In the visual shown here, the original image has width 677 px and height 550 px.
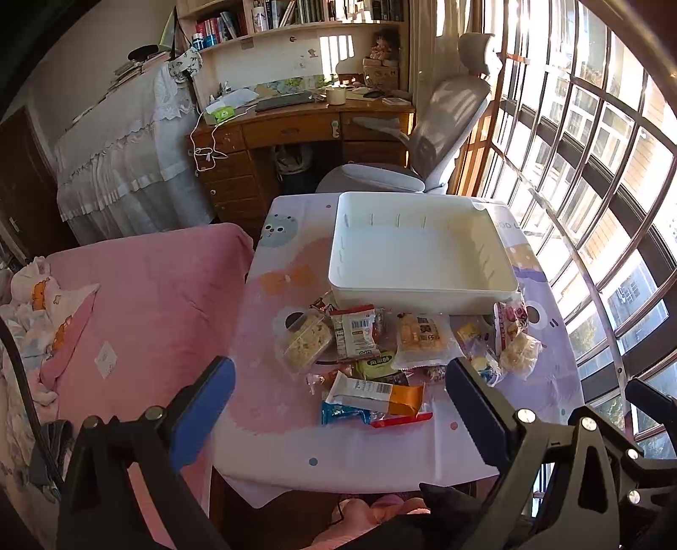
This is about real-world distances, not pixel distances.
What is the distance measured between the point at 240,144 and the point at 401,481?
1.434 m

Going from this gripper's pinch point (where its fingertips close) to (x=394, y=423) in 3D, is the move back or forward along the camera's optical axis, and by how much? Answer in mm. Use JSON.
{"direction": "forward", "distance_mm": 181}

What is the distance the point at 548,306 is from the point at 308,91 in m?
1.558

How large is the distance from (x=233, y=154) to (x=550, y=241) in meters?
1.427

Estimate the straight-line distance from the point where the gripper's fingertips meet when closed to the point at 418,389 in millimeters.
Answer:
243

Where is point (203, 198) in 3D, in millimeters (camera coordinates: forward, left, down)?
(1453, 861, -572)

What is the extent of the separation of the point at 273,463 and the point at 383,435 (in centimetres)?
16.9

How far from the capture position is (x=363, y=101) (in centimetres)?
103.9

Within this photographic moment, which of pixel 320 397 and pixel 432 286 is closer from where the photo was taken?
pixel 320 397

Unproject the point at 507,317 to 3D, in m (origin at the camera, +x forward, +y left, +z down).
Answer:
(0.349, -0.273, 0.048)

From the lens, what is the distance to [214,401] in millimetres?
87

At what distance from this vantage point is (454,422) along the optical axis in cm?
32.4

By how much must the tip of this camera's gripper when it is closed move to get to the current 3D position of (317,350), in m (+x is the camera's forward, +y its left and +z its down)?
(0.258, 0.029, 0.061)

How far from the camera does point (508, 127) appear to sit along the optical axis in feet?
2.099

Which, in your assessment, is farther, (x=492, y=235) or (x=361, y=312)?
(x=492, y=235)

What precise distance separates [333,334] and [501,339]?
0.923 ft

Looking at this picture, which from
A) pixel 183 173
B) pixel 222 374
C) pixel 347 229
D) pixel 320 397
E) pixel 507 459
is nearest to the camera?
pixel 507 459

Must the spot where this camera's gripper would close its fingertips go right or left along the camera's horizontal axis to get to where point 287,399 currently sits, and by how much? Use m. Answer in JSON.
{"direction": "left", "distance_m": 0.075}

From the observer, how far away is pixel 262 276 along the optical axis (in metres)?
0.516

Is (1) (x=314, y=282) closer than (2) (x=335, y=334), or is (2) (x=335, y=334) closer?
(2) (x=335, y=334)

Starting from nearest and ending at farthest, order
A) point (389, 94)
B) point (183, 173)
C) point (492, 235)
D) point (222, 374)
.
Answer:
1. point (222, 374)
2. point (492, 235)
3. point (389, 94)
4. point (183, 173)

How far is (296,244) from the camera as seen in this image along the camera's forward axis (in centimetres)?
56.2

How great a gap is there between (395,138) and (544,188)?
0.771 metres

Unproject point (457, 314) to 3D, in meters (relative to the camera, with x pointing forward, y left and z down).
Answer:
(0.422, -0.211, 0.048)

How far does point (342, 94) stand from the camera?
0.957m

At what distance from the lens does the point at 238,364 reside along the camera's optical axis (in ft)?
1.339

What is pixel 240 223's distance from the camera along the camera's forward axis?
1.581 meters
